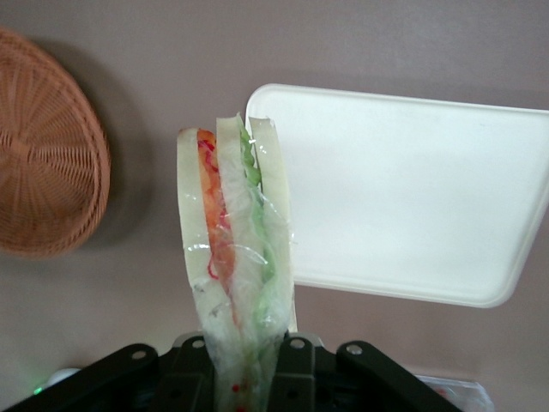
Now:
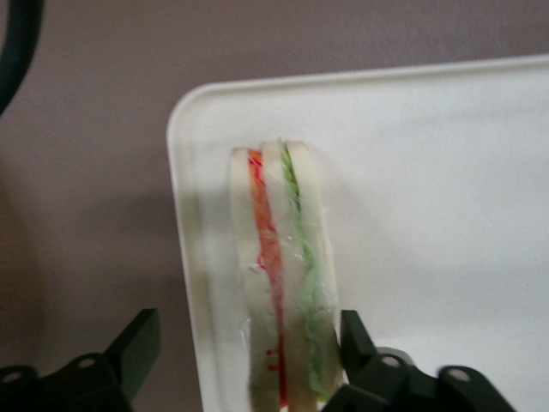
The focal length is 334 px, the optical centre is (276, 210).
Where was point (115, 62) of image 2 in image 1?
[221, 62]
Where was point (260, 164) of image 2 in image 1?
moved
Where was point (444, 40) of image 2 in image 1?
[393, 82]
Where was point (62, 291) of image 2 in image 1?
[167, 184]
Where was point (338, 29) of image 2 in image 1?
[342, 67]
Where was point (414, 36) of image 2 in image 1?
[379, 78]
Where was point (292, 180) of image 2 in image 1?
moved
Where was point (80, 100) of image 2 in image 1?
[197, 80]
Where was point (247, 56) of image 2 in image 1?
[294, 72]
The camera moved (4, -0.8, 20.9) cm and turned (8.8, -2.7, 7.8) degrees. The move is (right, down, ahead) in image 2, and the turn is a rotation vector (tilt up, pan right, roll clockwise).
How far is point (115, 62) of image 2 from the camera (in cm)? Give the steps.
In image 1: (221, 62)
Lens distortion: small
Without the rotation = (221, 62) rotated by (-8.8, 2.7, -7.8) degrees = (224, 128)
Disparity in x = 224 − 115 = 109 px
Pixels from centre = 224 − 276 = -52 px
Depth = (focal length × move right − pixels from centre × move ahead) ÷ disparity = (334 × 4 − (-52) × 20.9) ÷ 109 = (1336 − (-1086.8)) ÷ 109 = 2422.8 ÷ 109 = 22.2 cm
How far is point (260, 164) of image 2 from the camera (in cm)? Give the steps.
In image 1: it moved, so can't triangulate
Depth ≈ 17.0 cm
